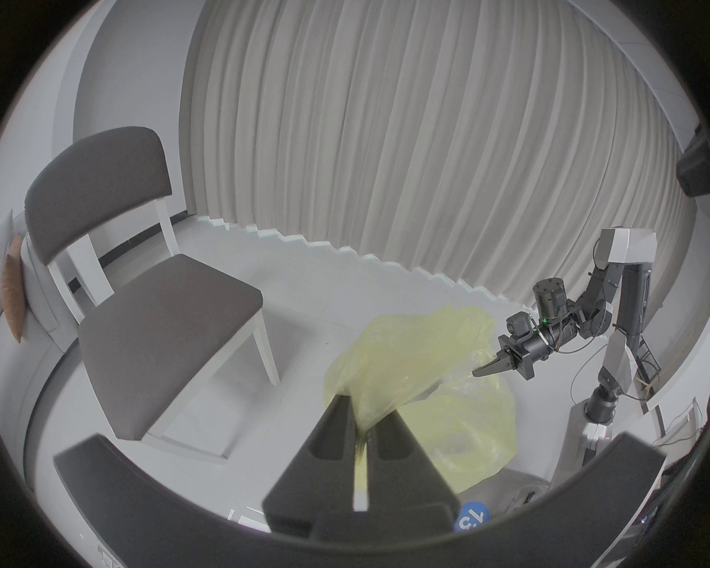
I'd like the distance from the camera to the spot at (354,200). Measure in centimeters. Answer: about 127.0 cm
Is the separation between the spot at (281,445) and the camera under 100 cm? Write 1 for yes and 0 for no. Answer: 1
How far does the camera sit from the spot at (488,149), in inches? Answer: about 32.7 in
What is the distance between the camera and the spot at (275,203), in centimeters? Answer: about 137.9 cm
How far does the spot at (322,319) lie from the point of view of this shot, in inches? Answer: about 36.5 in
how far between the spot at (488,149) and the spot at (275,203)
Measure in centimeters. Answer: about 152.4 cm
